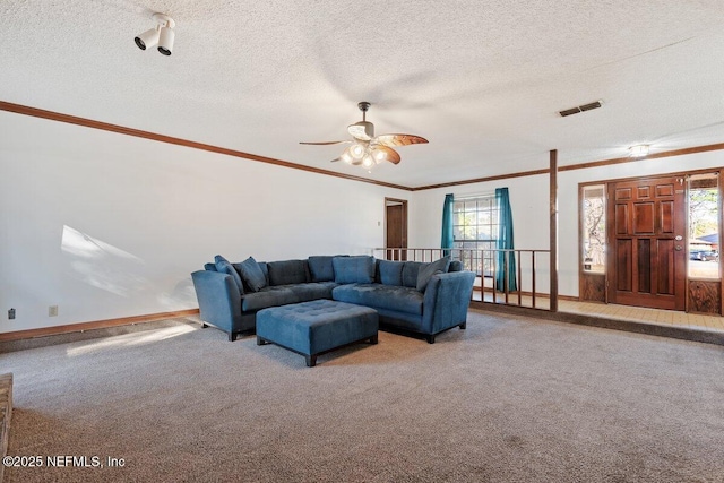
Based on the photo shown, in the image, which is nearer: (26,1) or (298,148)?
(26,1)

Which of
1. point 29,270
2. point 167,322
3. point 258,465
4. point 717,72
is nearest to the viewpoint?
point 258,465

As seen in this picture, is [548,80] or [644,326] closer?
[548,80]

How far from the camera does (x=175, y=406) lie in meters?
2.15

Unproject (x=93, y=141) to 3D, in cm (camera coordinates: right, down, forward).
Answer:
(-310, -115, 378)

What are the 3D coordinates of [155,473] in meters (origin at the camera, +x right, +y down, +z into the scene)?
(-0.96, 1.07, 1.52)

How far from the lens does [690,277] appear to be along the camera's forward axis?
185 inches

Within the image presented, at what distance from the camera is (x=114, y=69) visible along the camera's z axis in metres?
2.65

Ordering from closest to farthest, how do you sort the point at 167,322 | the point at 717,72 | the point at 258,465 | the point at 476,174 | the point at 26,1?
the point at 258,465
the point at 26,1
the point at 717,72
the point at 167,322
the point at 476,174

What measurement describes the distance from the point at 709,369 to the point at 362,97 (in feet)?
12.7

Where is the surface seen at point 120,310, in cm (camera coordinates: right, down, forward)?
(-289, 83, 392)

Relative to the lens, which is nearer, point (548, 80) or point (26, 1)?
point (26, 1)

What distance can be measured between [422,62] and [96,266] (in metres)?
4.07

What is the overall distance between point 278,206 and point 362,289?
2.20m

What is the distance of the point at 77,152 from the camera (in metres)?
3.67

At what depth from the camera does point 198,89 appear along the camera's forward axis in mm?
2990

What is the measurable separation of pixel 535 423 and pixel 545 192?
5.13 metres

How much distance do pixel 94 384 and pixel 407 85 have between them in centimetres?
346

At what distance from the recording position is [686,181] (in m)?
4.76

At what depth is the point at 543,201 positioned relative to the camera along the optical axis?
6.06m

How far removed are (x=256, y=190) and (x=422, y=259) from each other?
13.3 ft

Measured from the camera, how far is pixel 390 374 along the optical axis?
2.66 meters

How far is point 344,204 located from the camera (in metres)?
6.64
